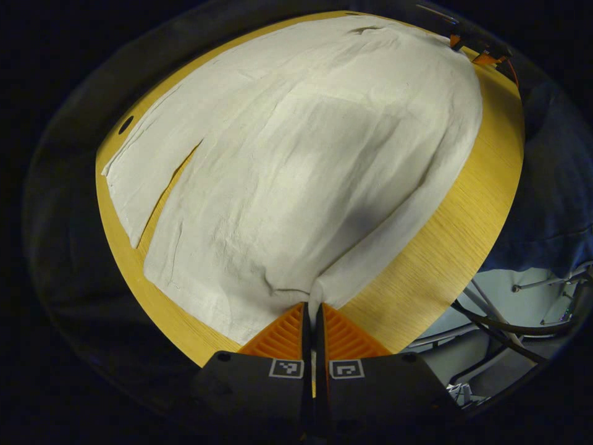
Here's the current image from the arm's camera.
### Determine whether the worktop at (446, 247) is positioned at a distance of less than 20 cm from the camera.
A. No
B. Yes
B

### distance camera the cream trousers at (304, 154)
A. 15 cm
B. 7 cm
A

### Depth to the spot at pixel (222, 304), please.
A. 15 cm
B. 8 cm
A

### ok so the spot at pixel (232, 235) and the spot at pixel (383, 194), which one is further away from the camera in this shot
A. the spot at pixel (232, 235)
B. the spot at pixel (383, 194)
A

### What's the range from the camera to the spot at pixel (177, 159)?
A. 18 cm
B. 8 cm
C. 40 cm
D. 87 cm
A

